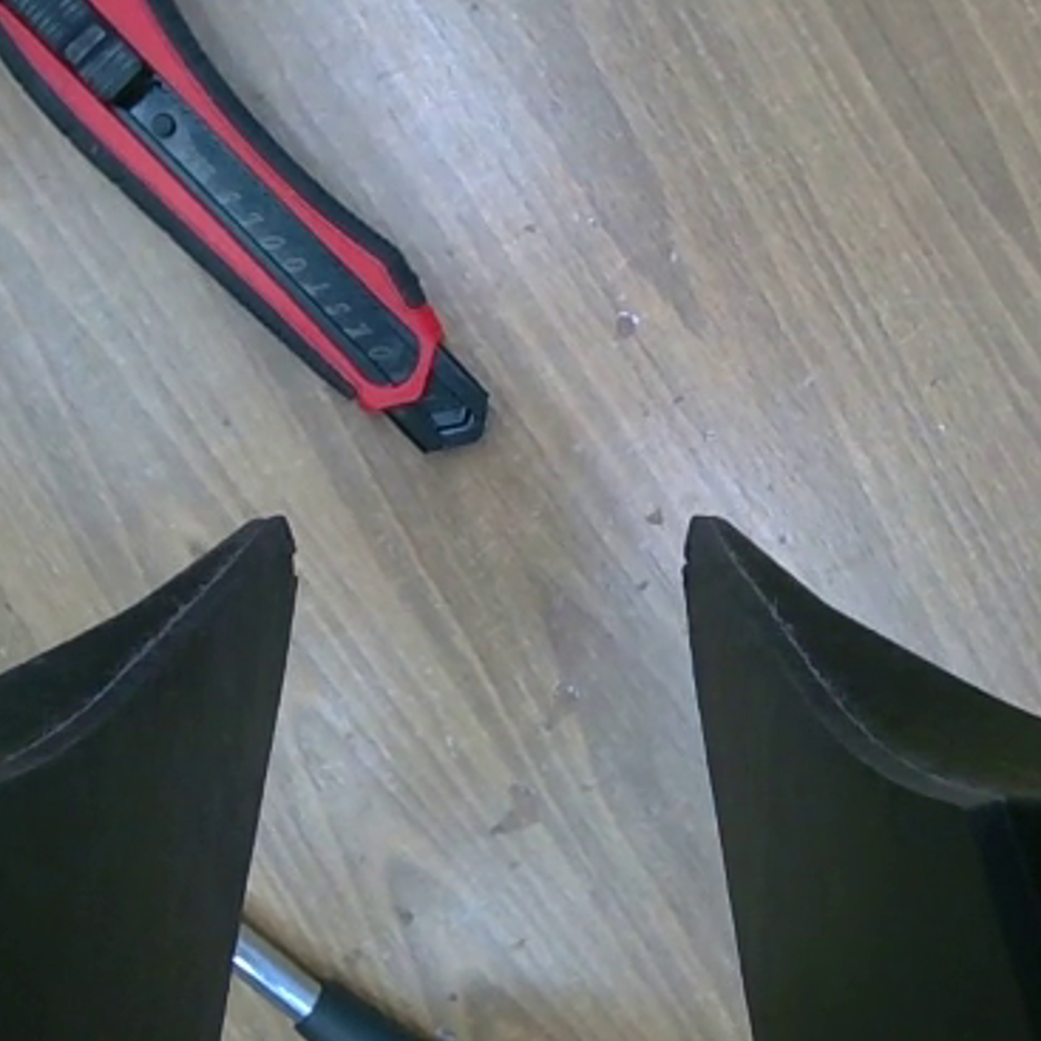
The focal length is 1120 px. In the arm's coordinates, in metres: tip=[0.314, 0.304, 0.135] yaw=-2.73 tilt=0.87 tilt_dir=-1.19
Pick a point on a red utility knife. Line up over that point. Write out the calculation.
Red utility knife: pixel (216, 180)
Where the gripper would land: (485, 479)
Offset right in the image: about -0.060 m
Offset up in the image: about 0.069 m
Image right, in the arm's axes = (cos(yaw), sin(yaw)) = (cos(-2.73), sin(-2.73)) = (-0.916, -0.400)
Image up, in the arm's axes = (-sin(yaw), cos(yaw)) = (0.400, -0.916)
Move = offset right * image right + offset up * image up = -0.060 * (-0.916, -0.400) + 0.069 * (0.400, -0.916) = (0.083, -0.039) m
Target = tip + move = (0.314, 0.304) + (0.083, -0.039) = (0.397, 0.265) m
Length of the move = sqrt(0.083^2 + (-0.039)^2) = 0.092 m
Already lined up (within 0.02 m)? 0.092 >= 0.02, so no
